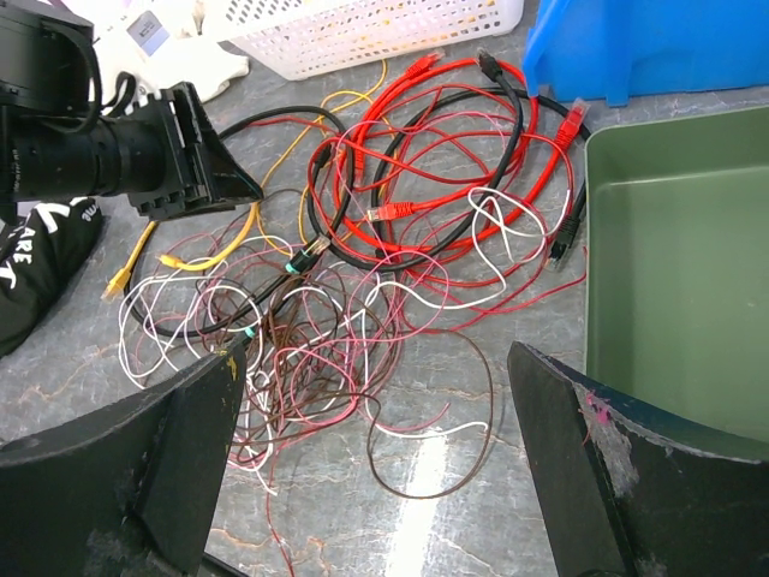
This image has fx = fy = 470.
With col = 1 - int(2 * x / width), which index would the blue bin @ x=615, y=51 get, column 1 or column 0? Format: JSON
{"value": "column 0"}
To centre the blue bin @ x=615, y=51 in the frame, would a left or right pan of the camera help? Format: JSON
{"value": "right"}
